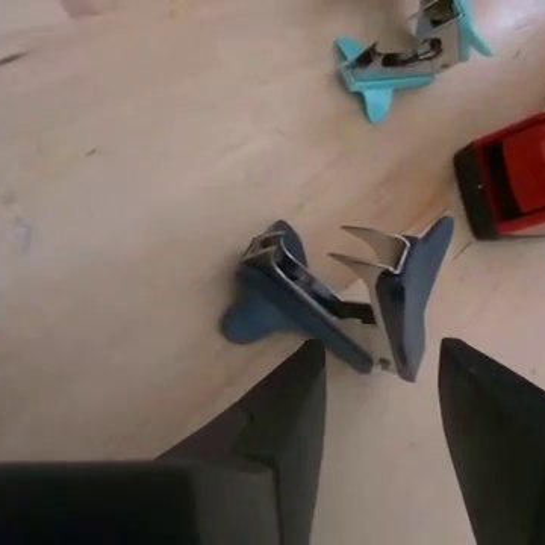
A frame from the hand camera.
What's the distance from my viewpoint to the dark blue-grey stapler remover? 4.9 in.
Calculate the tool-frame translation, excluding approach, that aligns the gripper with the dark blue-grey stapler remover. Left 0.8 in; up 0.2 in.
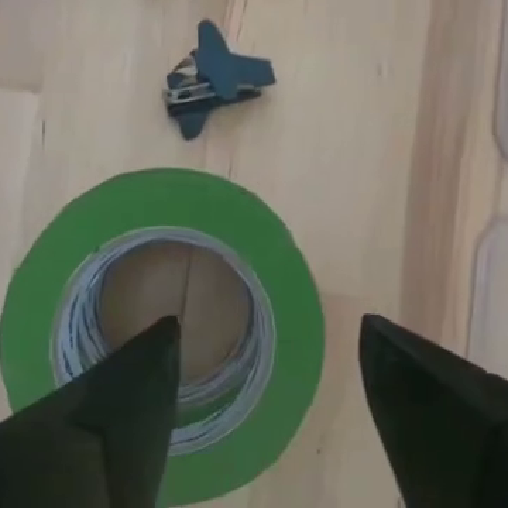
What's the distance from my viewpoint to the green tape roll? 6.7 in.
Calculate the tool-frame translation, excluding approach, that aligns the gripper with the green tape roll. Left 1.5 in; up 0.7 in.
